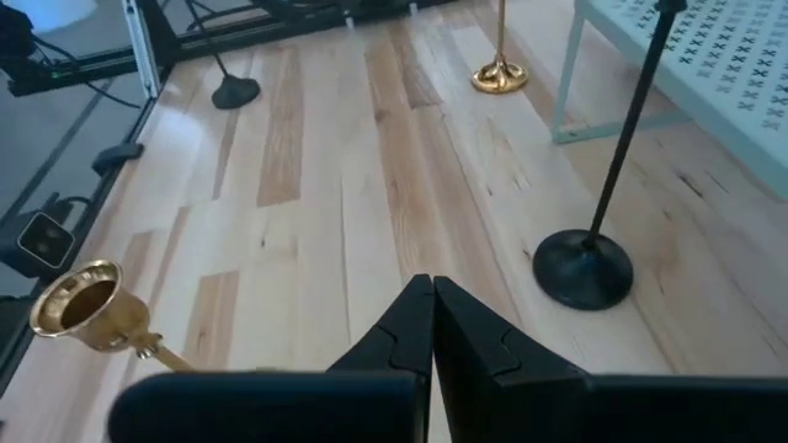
sensor-to-black holder @ 584,272 distance: 27.0cm
hand lateral shift for the black holder @ 584,272: Right: 11.8cm
